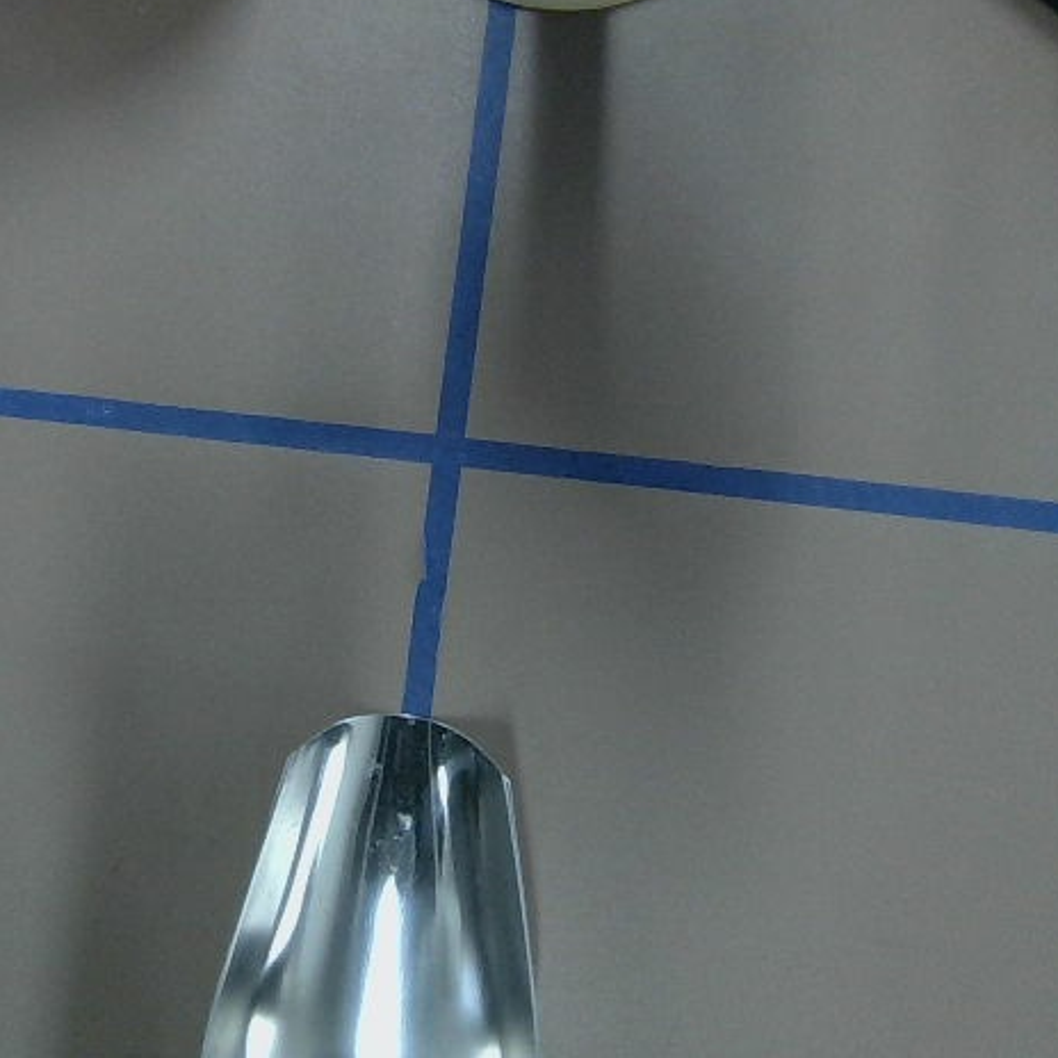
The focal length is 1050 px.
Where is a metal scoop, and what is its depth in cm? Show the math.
Location: (379, 945)
Endpoints: (251, 886), (521, 886)
Apparent span = 521 - 251 = 270 px
Physical span ≈ 8.5 cm
Distance from the camera = focal length · physical span / apparent span = 1050 · 8.5 / 270 = 33.1 cm
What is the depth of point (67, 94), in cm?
37.5
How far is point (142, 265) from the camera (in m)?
0.369
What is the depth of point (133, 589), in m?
0.361
